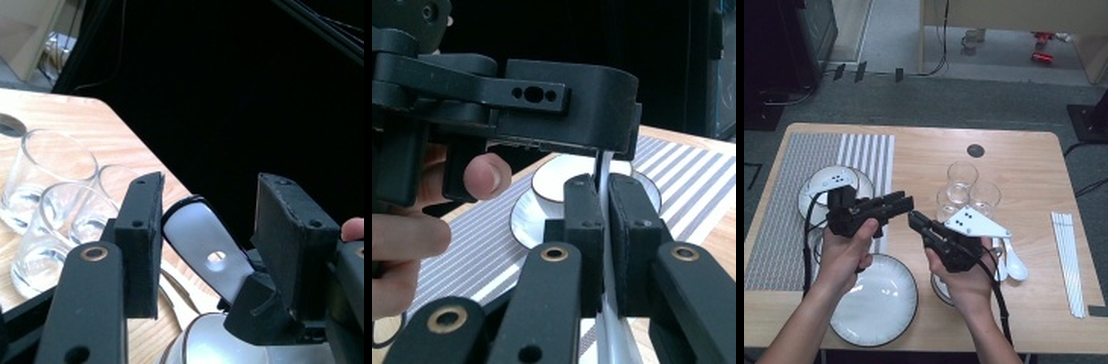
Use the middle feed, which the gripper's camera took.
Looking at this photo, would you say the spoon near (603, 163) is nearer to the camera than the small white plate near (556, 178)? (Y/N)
Y
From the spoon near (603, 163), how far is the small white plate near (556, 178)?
29.3 centimetres
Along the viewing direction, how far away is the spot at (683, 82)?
133.8 centimetres
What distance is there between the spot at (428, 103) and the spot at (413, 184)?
2.6 centimetres
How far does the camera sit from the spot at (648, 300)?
8.6 centimetres
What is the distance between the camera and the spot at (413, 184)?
10.1 centimetres
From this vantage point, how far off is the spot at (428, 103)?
9.0 centimetres
